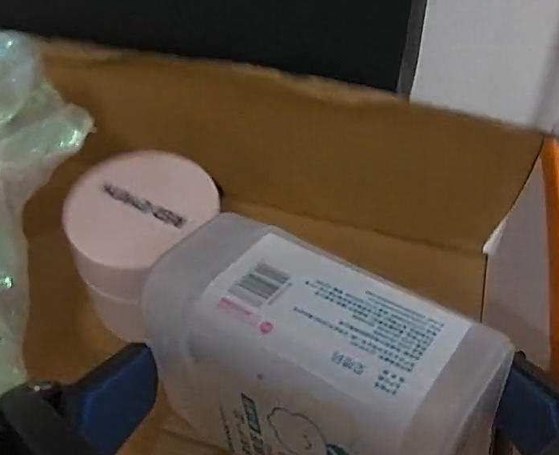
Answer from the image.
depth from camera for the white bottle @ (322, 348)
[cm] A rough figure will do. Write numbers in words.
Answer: Eleven centimetres.
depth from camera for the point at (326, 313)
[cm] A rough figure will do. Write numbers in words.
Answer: Eleven centimetres.
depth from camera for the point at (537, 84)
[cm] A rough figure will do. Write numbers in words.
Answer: Thirty-two centimetres.
